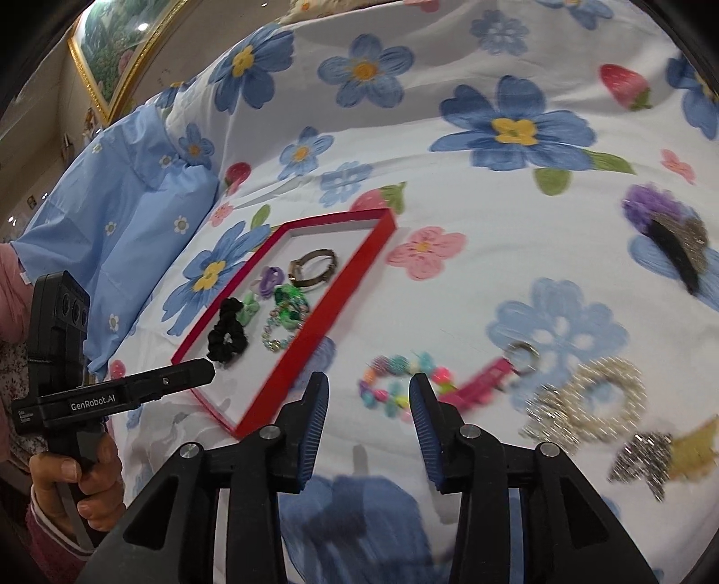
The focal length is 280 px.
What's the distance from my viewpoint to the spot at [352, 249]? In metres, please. 0.336 m
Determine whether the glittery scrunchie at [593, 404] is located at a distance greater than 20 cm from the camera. no
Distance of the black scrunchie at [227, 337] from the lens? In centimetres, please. 30.1 cm
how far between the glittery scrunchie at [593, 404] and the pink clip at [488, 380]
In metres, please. 0.077 m
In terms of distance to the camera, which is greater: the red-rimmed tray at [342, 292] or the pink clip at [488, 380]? the red-rimmed tray
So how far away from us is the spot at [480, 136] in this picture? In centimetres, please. 36.2 cm
